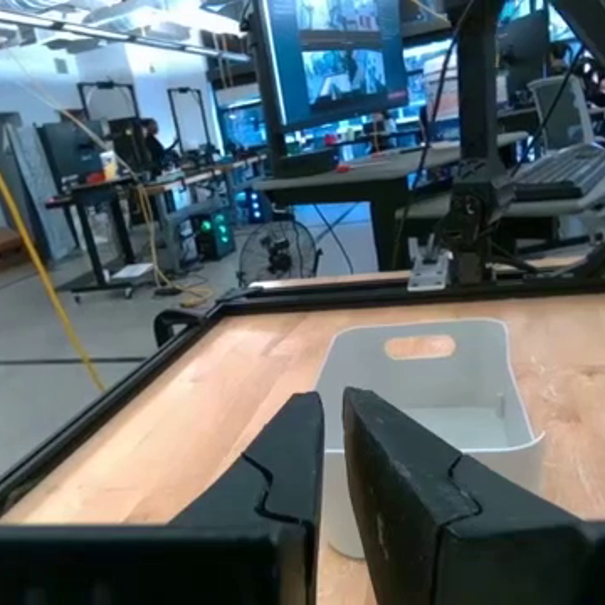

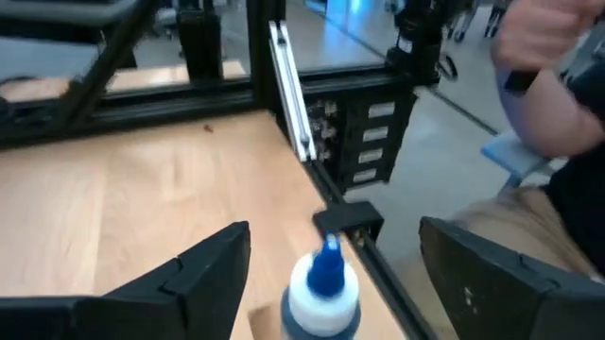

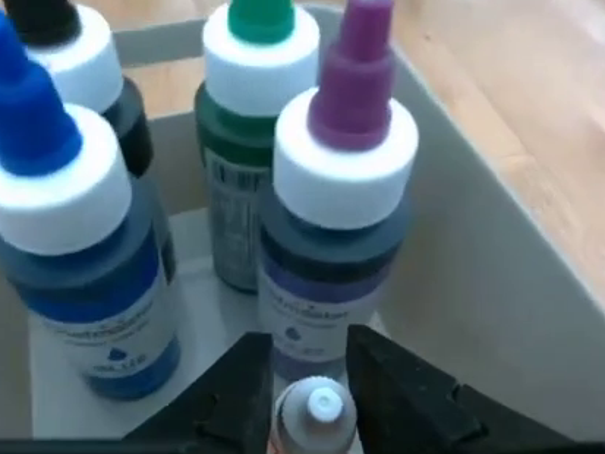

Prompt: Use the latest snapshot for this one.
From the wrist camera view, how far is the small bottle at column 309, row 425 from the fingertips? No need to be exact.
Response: Roughly 1 inch.

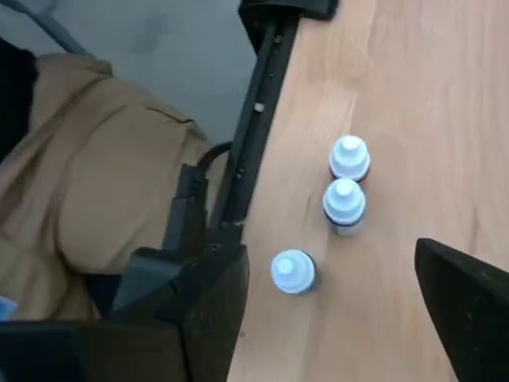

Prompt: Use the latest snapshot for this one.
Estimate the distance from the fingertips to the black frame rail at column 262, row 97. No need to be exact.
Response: It's 5 inches.

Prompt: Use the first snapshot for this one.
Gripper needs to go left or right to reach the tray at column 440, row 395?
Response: Right, judging by the image.

